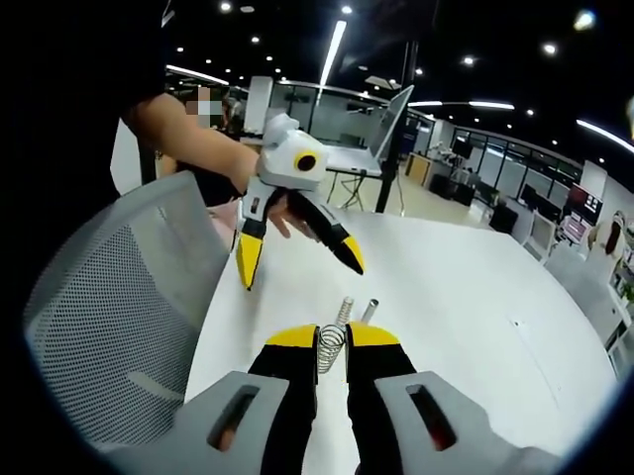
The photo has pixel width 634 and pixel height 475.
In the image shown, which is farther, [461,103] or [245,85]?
[245,85]

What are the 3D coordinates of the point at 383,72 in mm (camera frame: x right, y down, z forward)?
(1399, -3879, 3788)

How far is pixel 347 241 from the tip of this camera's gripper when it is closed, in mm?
143

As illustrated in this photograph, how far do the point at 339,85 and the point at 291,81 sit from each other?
133.1 centimetres

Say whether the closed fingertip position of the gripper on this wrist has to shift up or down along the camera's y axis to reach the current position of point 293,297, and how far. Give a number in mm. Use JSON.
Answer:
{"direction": "down", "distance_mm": 34}

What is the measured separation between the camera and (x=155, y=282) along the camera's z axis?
187 mm

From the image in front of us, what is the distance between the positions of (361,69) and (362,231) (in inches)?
207.67

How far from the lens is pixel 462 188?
4333 mm

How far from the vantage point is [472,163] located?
15.556 ft

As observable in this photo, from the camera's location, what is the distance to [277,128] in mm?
213

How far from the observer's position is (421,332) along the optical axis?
0.902 feet

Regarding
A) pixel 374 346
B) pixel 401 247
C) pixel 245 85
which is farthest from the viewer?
pixel 245 85

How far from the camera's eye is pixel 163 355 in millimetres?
158

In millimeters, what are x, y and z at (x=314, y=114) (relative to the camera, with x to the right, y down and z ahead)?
(-296, -3272, 5052)

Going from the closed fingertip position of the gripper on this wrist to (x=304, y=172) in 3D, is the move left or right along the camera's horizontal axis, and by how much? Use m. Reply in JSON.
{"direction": "left", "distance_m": 0.028}

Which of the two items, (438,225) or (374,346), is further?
(438,225)

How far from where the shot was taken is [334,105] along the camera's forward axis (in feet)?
16.213

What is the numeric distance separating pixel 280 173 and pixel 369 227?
39.1 cm

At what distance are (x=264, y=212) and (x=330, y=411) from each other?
0.230 metres

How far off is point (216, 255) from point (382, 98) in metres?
6.227

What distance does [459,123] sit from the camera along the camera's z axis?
187.76 inches

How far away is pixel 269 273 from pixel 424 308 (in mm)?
276

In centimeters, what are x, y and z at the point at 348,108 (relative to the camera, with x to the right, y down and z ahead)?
(61.8, -342.6, 495.2)

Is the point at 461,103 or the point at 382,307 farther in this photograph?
the point at 461,103

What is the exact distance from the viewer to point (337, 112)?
197.03 inches

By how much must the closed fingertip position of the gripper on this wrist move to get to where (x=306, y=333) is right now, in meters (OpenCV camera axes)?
(-0.013, -0.013, -0.031)

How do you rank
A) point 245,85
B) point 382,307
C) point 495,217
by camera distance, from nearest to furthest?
point 382,307, point 495,217, point 245,85
